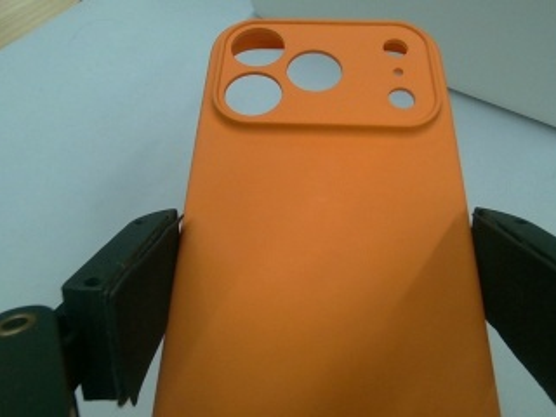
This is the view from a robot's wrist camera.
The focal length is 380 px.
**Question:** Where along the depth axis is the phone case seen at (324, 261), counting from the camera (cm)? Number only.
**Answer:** 8.4

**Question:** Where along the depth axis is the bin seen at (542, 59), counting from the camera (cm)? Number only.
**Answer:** 19.6

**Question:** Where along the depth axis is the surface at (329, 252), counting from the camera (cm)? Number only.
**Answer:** 8.4

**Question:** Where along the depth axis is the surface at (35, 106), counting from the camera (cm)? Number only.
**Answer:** 24.5

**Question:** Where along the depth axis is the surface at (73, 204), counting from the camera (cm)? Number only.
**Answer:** 20.8

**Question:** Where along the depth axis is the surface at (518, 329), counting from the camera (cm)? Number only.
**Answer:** 7.2

